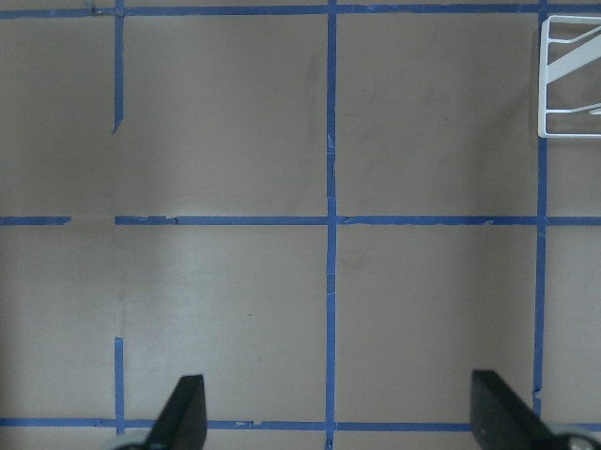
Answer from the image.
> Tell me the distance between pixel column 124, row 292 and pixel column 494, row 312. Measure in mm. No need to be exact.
427 mm
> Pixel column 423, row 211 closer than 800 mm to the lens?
yes
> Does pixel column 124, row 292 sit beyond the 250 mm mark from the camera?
yes
